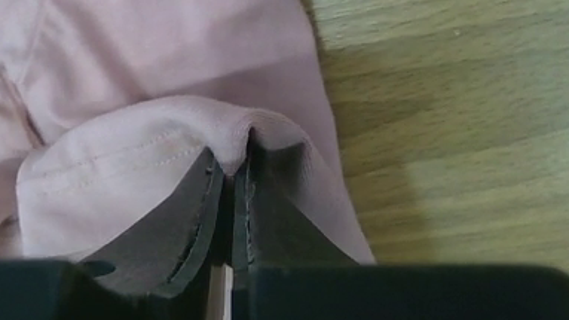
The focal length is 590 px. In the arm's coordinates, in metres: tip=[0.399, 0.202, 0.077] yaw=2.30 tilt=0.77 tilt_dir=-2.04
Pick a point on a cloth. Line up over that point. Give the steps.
Cloth: at (39, 3)
Going straight down, the gripper lands at: (287, 117)
Error right in the picture ≈ -0.077 m
Error up in the picture ≈ 0.039 m
Picture right, in the arm's axes = (cos(yaw), sin(yaw)) = (cos(2.30), sin(2.30)) = (-0.666, 0.746)
Picture up, in the arm's axes = (-sin(yaw), cos(yaw)) = (-0.746, -0.666)
Move = error right × picture right + error up × picture up = -0.077 × (-0.666, 0.746) + 0.039 × (-0.746, -0.666) = (0.022, -0.083) m
Goal = tip + move = (0.399, 0.202) + (0.022, -0.083) = (0.421, 0.119) m
Distance to move = √(0.022² + (-0.083)²) = 0.086 m
Lined up already (within 0.02 m)? 0.086 ≥ 0.02, so no
